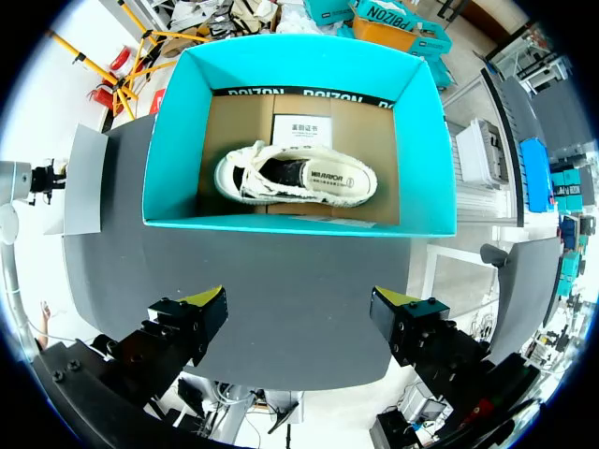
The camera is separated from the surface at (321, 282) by 0.348 metres.
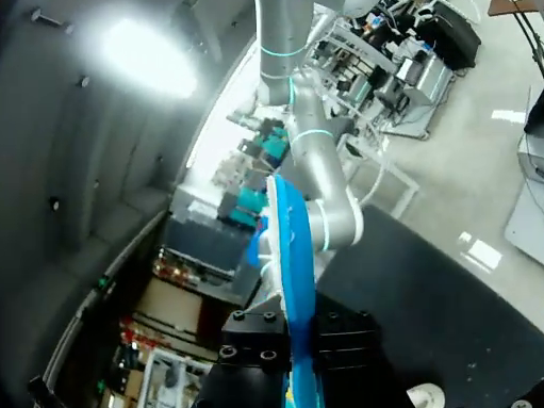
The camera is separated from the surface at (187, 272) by 4.145 metres.
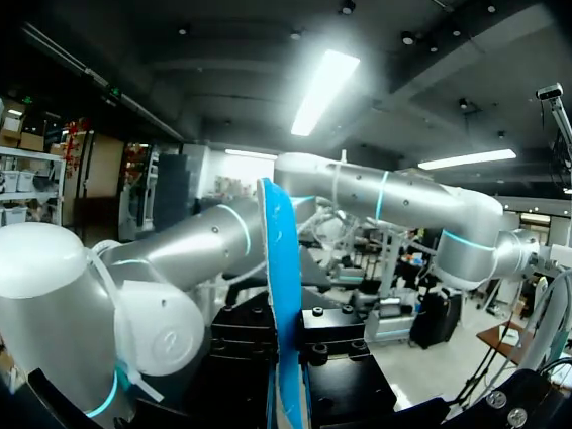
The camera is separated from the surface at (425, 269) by 1.804 metres.
